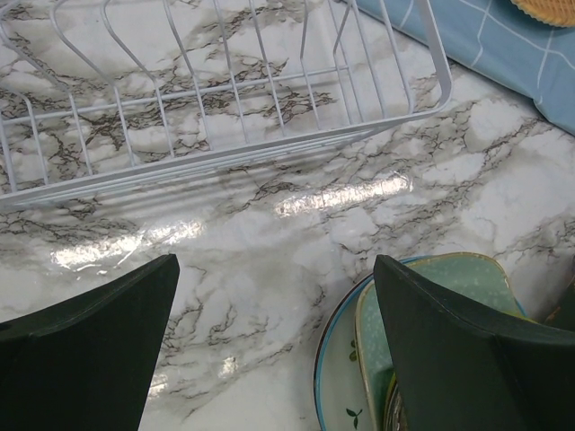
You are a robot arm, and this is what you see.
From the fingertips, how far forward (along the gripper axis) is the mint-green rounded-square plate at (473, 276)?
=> approximately 2.4 inches
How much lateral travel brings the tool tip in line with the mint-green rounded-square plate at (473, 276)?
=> right by 5.9 inches
